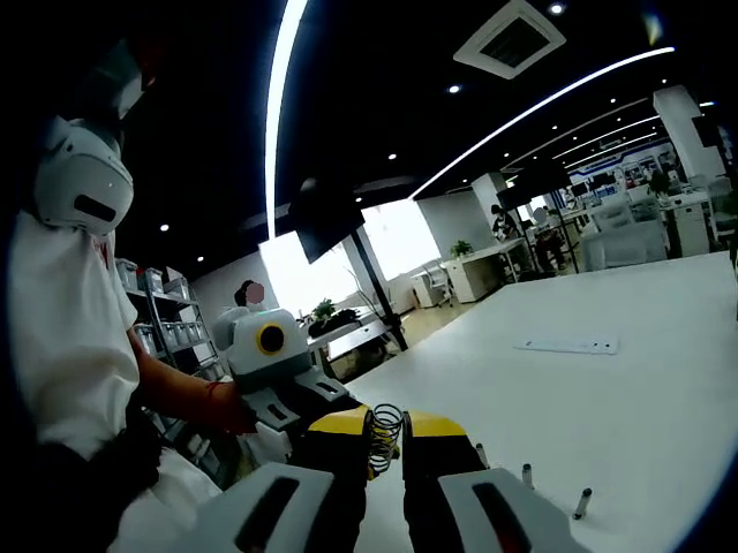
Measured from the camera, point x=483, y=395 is forty-six centimetres away.
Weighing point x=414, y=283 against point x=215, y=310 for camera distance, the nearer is point x=215, y=310.
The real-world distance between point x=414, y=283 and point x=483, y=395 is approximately five hundred centimetres.
